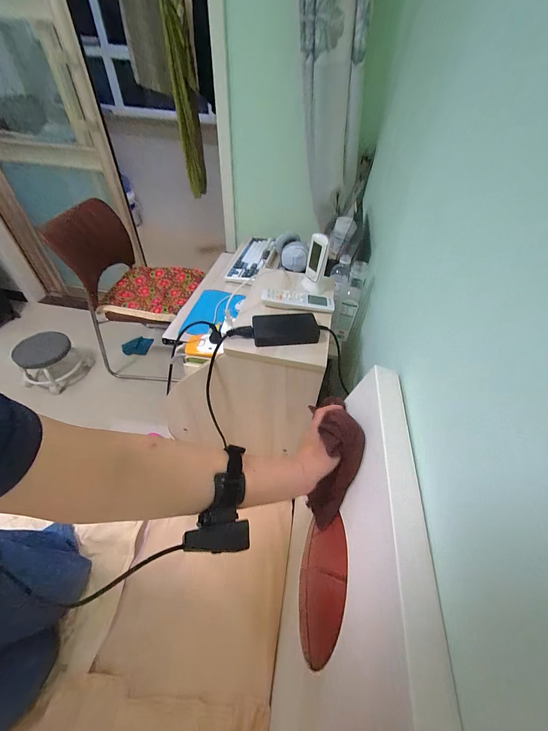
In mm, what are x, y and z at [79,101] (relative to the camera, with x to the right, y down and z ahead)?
(-984, -1336, 1432)

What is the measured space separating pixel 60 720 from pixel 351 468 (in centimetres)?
66.4

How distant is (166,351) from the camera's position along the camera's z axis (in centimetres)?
200.4

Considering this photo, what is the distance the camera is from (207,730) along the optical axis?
0.481 metres

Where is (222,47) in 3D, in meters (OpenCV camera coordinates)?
(-0.190, -1.181, 1.050)

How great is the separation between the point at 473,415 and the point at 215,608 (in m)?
0.853

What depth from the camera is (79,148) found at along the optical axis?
1.549m

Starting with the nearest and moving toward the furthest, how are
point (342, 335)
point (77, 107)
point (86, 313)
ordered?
point (342, 335) → point (77, 107) → point (86, 313)

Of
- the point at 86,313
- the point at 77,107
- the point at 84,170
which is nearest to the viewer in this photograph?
the point at 77,107

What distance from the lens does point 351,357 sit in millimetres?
909

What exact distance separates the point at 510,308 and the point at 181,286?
55.74 inches

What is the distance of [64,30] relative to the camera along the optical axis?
1309 mm

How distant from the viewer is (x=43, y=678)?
532 mm

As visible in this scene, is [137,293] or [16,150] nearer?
[137,293]

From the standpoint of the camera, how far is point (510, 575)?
2.061ft

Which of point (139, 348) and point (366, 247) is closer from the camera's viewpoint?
point (366, 247)

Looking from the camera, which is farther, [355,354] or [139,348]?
[139,348]

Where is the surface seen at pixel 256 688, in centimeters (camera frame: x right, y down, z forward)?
(-3.2, 60.4, 53.0)

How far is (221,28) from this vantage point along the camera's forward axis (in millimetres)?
1034

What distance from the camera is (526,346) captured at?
76.3cm

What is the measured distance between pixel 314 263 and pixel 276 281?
0.412 feet

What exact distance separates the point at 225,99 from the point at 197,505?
156.7 cm

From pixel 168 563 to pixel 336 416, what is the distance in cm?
63.2
